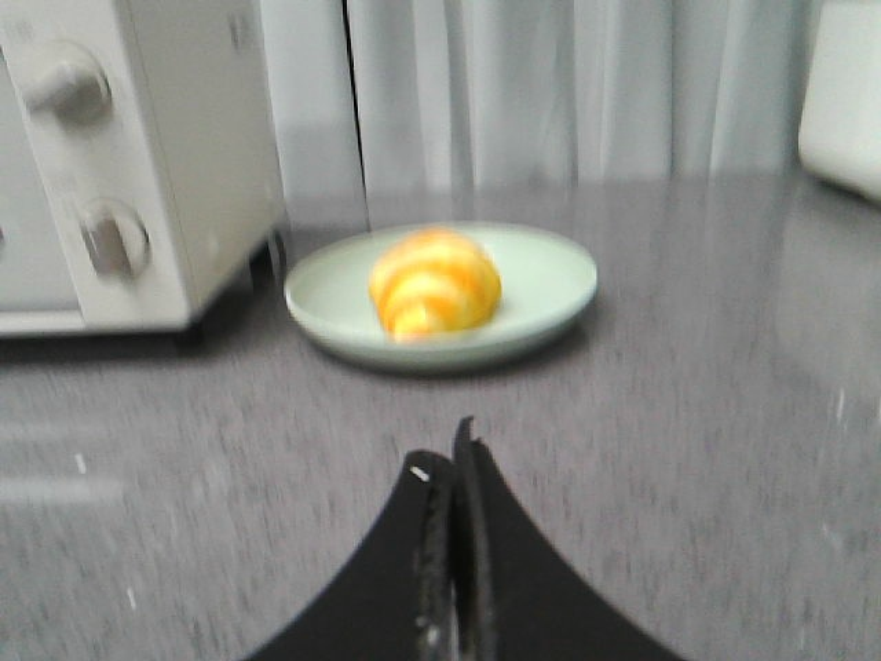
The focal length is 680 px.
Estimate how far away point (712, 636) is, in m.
0.21
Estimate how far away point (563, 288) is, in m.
0.44
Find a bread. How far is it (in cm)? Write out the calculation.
Location: (435, 282)
Endpoints: (369, 292), (496, 269)
Size in pixels = sqrt((496 - 369)**2 + (292 - 269)**2) = 129 px
True size ~ 7.9 cm
Depth = focal length * true size / size in pixels = 680 * 7.9 / 129 = 41.6 cm
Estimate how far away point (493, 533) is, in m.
0.08
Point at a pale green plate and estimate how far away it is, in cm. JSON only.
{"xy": [548, 274], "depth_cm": 46.7}
